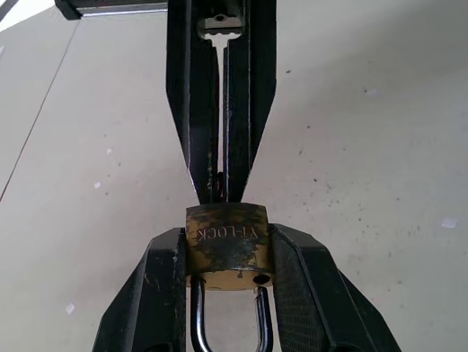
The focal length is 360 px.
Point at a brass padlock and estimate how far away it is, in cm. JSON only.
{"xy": [227, 233], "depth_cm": 9.0}
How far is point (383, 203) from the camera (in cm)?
16.0
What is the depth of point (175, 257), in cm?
7.9
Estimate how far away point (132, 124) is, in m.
0.278
